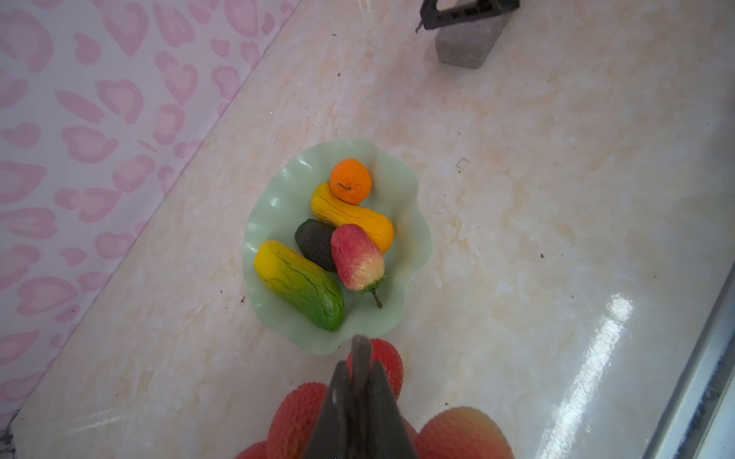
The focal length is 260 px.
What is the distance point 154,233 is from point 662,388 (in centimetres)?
70.0

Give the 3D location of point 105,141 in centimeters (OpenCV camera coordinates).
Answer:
(-42.9, -13.9, 43.6)

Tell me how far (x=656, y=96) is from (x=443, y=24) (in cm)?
25.7

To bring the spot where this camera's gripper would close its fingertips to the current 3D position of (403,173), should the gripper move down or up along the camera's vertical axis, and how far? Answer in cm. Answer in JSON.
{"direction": "up", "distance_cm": 10.7}

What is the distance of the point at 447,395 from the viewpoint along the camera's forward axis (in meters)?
0.25

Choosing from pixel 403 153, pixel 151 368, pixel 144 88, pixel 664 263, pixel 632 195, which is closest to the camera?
pixel 664 263

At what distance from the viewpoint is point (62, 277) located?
467 mm

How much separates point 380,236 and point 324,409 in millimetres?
222

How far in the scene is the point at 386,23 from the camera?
0.44 m

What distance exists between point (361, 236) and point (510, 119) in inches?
9.05

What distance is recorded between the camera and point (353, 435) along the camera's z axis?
0.236ft

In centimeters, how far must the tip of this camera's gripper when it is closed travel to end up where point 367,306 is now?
17.9

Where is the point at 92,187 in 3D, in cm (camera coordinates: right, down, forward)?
(-46.3, -6.7, 44.8)

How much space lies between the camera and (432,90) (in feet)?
1.20

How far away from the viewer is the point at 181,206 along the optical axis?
1.589ft

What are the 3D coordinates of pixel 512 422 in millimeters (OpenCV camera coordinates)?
(138, 162, 231)

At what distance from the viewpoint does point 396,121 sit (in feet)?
1.22

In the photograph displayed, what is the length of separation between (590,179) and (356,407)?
32.0 cm

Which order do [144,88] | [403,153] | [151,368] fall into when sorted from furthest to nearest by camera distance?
[144,88], [151,368], [403,153]

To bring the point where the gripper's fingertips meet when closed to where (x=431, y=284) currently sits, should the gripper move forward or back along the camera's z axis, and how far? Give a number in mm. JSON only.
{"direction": "forward", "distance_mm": 195}

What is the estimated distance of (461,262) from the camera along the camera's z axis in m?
0.28

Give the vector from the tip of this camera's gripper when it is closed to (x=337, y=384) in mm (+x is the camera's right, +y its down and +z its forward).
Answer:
(-6, -6, -14)

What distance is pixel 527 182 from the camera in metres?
0.29

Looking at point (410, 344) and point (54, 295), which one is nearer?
point (410, 344)

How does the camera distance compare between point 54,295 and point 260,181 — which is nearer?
point 260,181

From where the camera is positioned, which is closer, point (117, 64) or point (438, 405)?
point (438, 405)

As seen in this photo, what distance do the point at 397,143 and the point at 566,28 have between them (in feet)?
0.80
